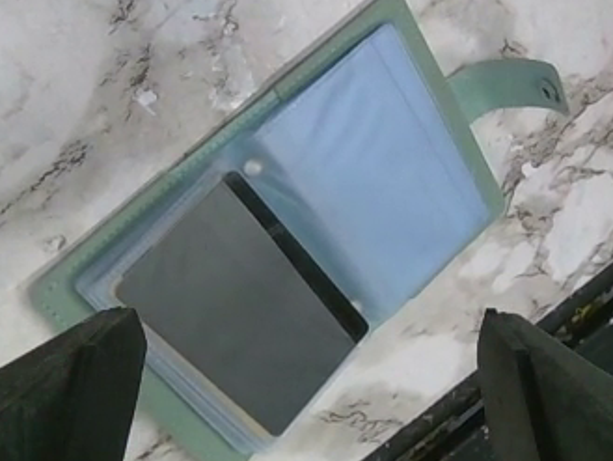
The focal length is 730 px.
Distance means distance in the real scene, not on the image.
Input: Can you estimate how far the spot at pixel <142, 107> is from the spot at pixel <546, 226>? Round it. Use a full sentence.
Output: In the real scene, the spot at pixel <546, 226> and the spot at pixel <142, 107> are separated by 19 cm, point to point.
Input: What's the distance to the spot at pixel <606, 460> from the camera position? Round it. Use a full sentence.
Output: Relative to the camera, the spot at pixel <606, 460> sits at a depth of 8 cm.
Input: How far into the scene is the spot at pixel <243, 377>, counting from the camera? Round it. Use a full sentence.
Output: Looking through the camera, the spot at pixel <243, 377> is about 25 cm away.
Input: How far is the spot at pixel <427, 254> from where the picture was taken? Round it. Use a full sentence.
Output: The spot at pixel <427, 254> lies at roughly 29 cm from the camera.
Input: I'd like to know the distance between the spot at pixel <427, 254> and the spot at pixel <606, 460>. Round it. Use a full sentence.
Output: distance from the spot at pixel <427, 254> to the spot at pixel <606, 460> is roughly 21 cm
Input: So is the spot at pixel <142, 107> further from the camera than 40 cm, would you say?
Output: no
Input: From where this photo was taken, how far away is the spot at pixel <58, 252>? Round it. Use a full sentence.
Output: The photo places the spot at pixel <58, 252> at a depth of 23 cm.
